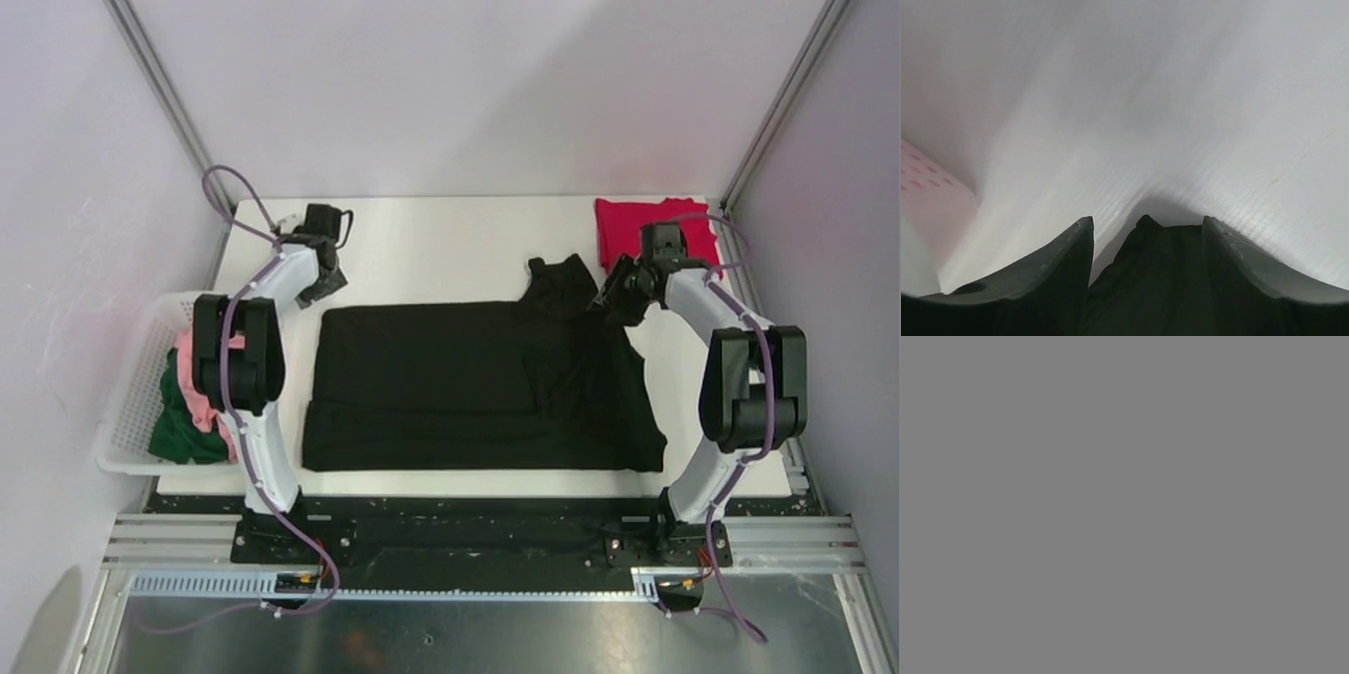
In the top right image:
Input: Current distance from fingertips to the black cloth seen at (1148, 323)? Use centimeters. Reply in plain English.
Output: The black cloth seen at (1148, 323) lies roughly 8.9 centimeters from the fingertips.
